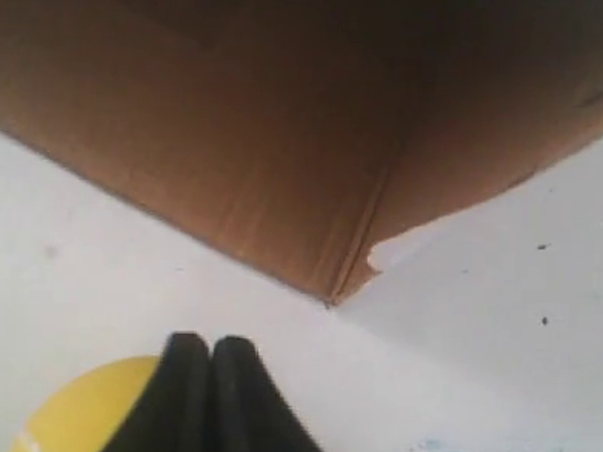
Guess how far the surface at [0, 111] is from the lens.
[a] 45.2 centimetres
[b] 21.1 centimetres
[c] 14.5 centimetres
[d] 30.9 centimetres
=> b
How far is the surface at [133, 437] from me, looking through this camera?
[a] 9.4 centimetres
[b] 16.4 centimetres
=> a
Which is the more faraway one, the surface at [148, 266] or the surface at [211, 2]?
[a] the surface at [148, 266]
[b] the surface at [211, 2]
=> b
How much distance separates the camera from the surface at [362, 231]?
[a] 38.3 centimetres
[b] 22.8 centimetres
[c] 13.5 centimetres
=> b
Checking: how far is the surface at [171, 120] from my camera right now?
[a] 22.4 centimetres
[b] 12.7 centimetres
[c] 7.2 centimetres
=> a
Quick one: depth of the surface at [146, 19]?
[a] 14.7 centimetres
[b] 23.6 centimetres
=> b
